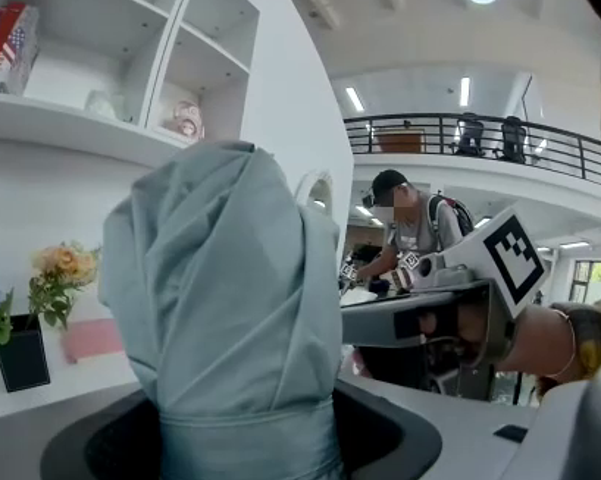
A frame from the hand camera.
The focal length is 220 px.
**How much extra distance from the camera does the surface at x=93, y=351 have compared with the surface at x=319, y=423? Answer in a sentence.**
Depth-wise, the surface at x=93, y=351 exceeds the surface at x=319, y=423 by 0.235 metres.

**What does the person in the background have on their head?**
A dark cap

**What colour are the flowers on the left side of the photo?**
The flowers are a peachy orange.

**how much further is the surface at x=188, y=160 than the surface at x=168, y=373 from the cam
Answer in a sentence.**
The depth gap between the surface at x=168, y=373 and the farther surface at x=188, y=160 is 0.024 metres.

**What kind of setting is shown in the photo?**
It is an indoor space with white walls, shelves and an upper level with a railing.

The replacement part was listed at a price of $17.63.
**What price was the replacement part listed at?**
$17.63

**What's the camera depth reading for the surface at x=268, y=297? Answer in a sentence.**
The distance between the camera and the surface at x=268, y=297 comes out to 0.078 metres.

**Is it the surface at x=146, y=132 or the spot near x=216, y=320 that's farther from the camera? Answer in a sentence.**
Given the surface at x=146, y=132 and the spot near x=216, y=320, the farther one from the lens is the surface at x=146, y=132.

